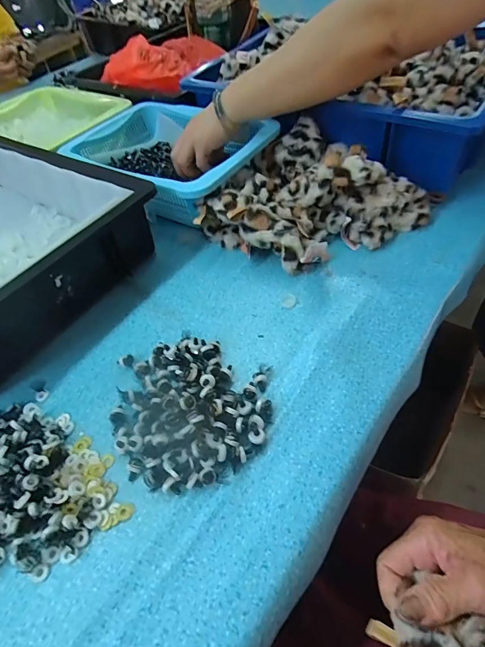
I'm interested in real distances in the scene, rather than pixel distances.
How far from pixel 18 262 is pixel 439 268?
0.513m

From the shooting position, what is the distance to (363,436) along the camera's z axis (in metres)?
0.298

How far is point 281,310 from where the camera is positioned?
1.290 ft

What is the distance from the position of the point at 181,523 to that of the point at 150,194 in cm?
34.0

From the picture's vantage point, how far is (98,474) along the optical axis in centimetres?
30.2

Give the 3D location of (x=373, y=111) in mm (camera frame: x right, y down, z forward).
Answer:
(155, -251, 433)

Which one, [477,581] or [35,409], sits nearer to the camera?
[477,581]

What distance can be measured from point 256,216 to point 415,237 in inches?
7.77

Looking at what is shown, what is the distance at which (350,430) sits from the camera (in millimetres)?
302

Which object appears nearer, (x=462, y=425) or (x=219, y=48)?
(x=219, y=48)

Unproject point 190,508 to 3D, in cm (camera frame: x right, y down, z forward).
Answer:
(-3.9, 14.1, 27.9)

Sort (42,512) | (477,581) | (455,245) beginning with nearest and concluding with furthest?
1. (477,581)
2. (42,512)
3. (455,245)

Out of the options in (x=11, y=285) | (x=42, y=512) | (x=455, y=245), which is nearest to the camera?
(x=42, y=512)

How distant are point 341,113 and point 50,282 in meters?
0.394

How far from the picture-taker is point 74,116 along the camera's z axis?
69.1 centimetres

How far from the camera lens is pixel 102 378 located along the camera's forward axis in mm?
367

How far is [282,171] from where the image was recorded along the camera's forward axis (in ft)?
1.684

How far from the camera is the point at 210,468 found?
289 millimetres

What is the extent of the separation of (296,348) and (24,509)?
26.0 centimetres

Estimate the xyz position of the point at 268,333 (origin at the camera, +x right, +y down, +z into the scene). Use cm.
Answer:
(2.7, 1.1, 37.7)

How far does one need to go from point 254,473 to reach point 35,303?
0.888 ft

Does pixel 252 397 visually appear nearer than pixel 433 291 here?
Yes

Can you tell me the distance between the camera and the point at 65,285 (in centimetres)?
38.6
